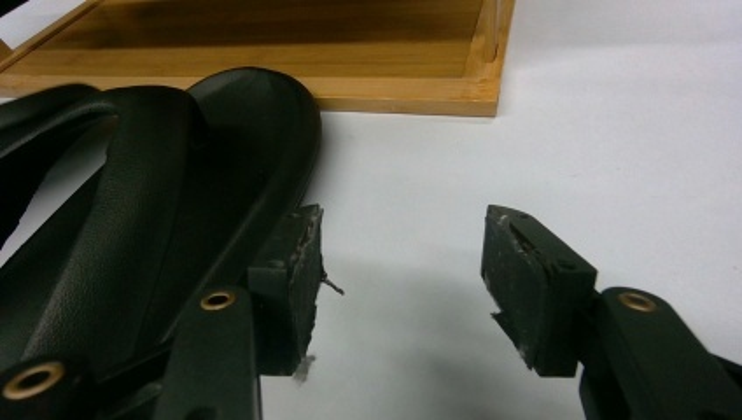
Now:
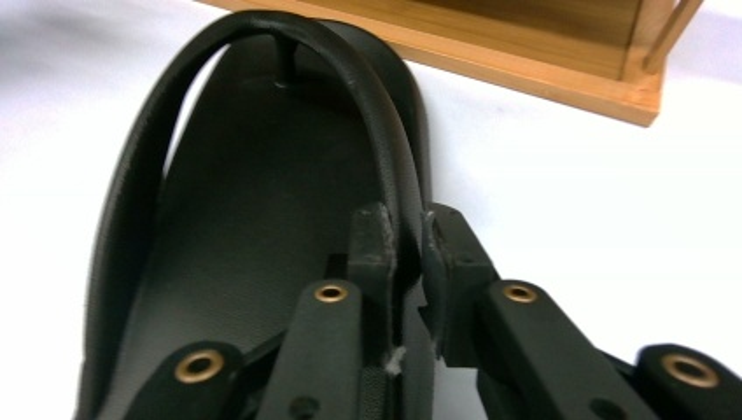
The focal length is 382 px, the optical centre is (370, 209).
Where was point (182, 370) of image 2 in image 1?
on the gripper
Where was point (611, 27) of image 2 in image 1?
[459, 19]
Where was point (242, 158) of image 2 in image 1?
hidden
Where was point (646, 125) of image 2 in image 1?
[492, 115]
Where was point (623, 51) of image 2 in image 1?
[468, 43]
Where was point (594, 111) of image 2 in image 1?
[441, 114]
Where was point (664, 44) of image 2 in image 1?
[488, 32]
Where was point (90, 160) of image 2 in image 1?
out of view
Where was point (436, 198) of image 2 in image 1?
hidden
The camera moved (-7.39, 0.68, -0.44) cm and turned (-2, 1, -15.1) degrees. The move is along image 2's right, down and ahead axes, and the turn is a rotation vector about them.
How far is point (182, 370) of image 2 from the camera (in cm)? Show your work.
In image 1: it moves with the camera, so can't triangulate
Depth by eye: about 5.7 cm
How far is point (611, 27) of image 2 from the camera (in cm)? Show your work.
In image 1: (459, 19)
Lens distortion: small
With the camera's turn undone = (459, 19) rotated by (2, -1, 15.1) degrees = (502, 33)
Shift in x = 502 - 611 = -109 px
Pixels from centre = 502 - 370 = 132 px
Depth = (focal length * move right - pixels from centre * move ahead) / shift = (382 * (-7.39) - 132 * (-0.44)) / (-109) = (-2822.98 - (-58.08)) / (-109) = -2764.9 / (-109) = 25.4 cm
